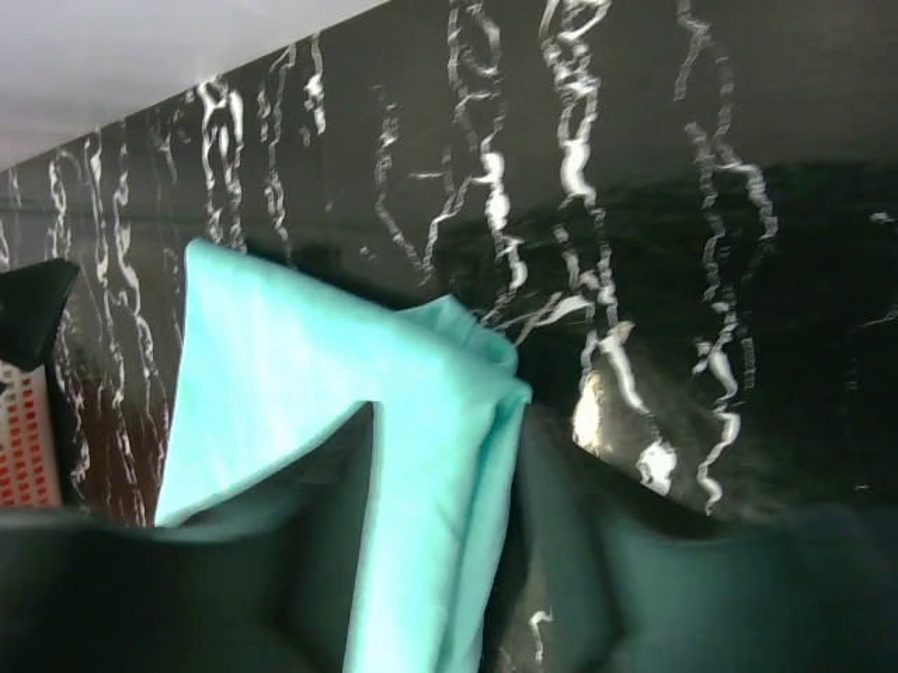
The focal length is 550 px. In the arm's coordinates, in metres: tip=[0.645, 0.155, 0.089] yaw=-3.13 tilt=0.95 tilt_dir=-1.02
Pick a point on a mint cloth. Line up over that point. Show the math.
Mint cloth: at (285, 354)
Going straight down, the gripper lands at: (527, 388)
Error right in the image: about -0.124 m
Error up in the image: about 0.004 m
Image right, in the arm's axes = (cos(yaw), sin(yaw)) = (cos(-3.13), sin(-3.13)) = (-1.000, -0.012)
Image up, in the arm's axes = (-sin(yaw), cos(yaw)) = (0.012, -1.000)
Move = error right * image right + error up * image up = -0.124 * (-1.000, -0.012) + 0.004 * (0.012, -1.000) = (0.124, -0.003) m
Goal = tip + move = (0.645, 0.155) + (0.124, -0.003) = (0.769, 0.152) m
Length of the move = sqrt(0.124^2 + (-0.003)^2) = 0.124 m
Lined up already (within 0.02 m)? 0.124 >= 0.02, so no
